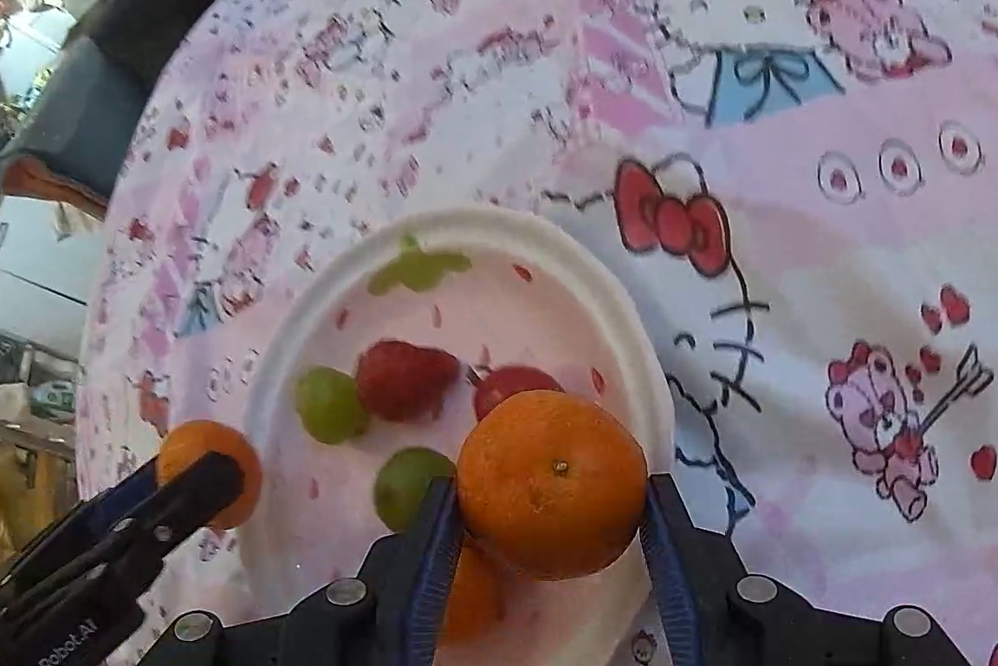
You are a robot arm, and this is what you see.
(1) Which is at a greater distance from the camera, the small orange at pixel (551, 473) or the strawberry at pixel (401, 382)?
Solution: The strawberry
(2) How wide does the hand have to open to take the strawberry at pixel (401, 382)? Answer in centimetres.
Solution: Approximately 3.5 centimetres
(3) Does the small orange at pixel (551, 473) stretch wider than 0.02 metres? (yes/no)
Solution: Yes
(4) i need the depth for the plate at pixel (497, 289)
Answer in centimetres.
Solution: Approximately 19.7 centimetres
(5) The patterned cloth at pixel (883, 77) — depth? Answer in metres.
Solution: Approximately 0.137 metres
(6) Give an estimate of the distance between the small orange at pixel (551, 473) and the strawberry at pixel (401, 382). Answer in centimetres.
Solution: Approximately 10.4 centimetres
